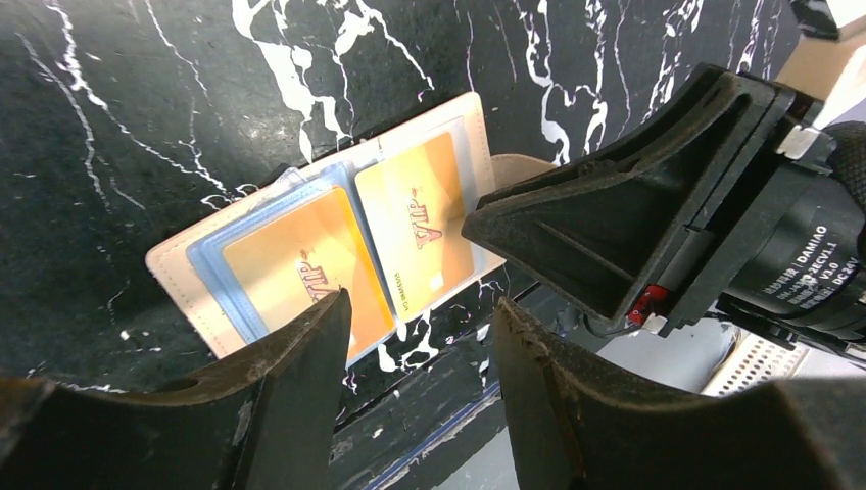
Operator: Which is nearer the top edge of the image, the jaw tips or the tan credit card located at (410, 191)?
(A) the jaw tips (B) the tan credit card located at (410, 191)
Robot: B
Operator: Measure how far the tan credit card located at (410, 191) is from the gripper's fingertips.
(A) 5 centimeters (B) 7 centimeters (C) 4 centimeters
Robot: B
